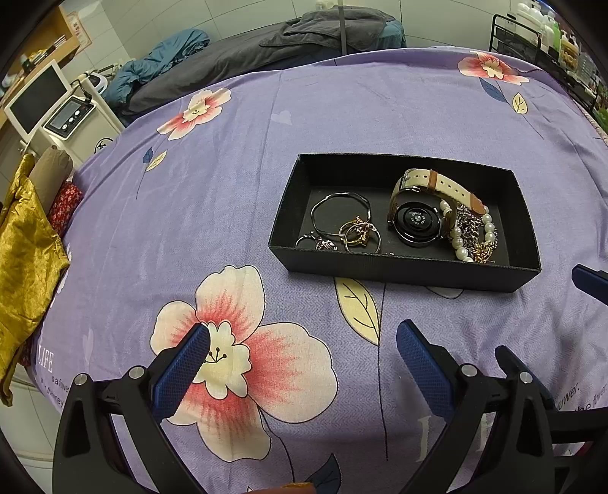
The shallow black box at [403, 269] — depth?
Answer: 0.142 m.
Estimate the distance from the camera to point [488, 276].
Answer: 0.119 m.
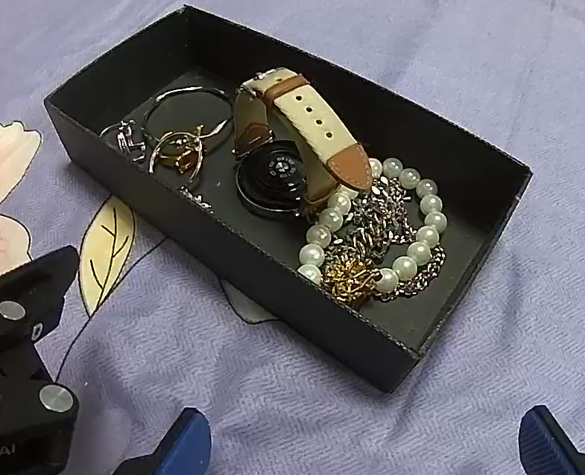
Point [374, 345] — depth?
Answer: 0.133 m.
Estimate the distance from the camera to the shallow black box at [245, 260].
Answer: 0.154 m.
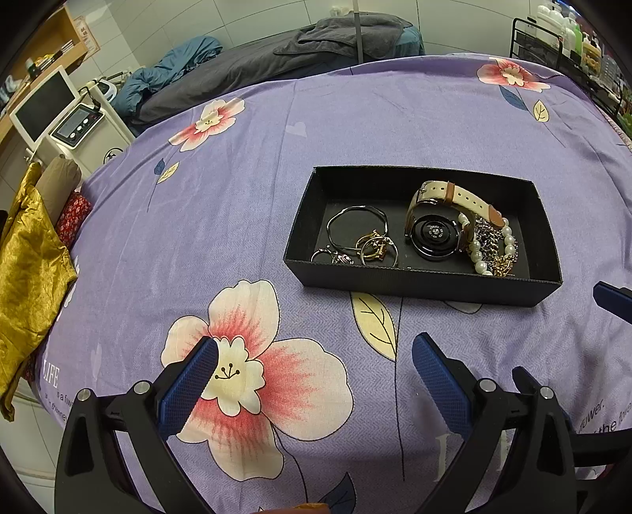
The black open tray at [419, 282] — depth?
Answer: 0.144 m.
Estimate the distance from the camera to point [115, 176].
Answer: 0.403 m.
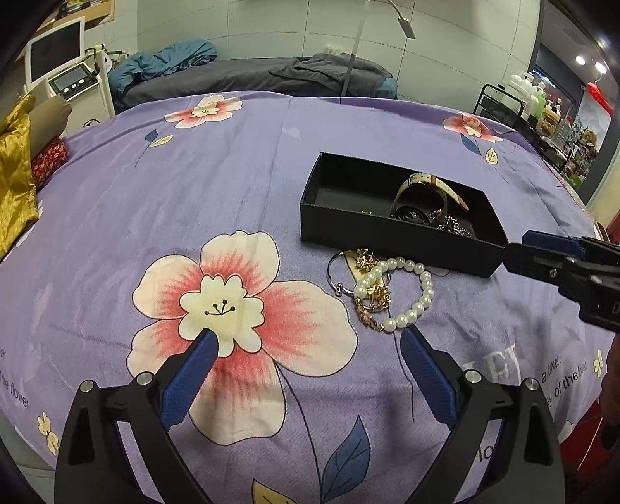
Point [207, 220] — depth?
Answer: 0.211 m.
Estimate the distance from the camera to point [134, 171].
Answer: 0.255 m.
